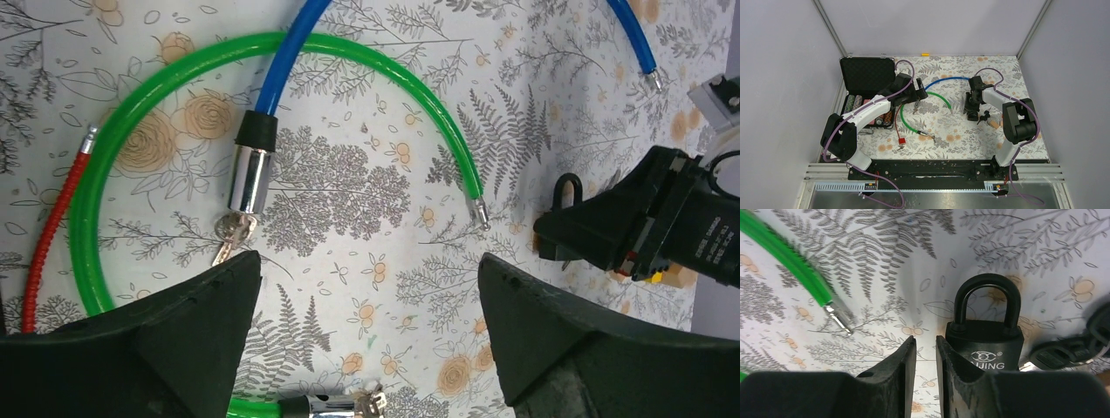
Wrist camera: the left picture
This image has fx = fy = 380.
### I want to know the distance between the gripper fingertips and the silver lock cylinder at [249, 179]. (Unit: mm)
107 millimetres.

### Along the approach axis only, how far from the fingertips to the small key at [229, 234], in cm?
6.4 centimetres.

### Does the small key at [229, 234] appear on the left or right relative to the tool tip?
Left.

